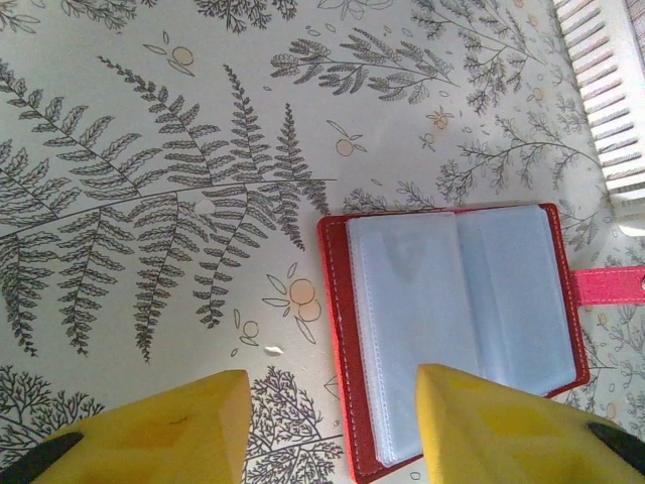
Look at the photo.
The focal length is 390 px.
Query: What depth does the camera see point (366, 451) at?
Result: 14.9 centimeters
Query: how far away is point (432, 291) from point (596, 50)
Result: 21.7 centimeters
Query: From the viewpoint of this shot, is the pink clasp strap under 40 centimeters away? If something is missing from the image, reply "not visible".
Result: yes
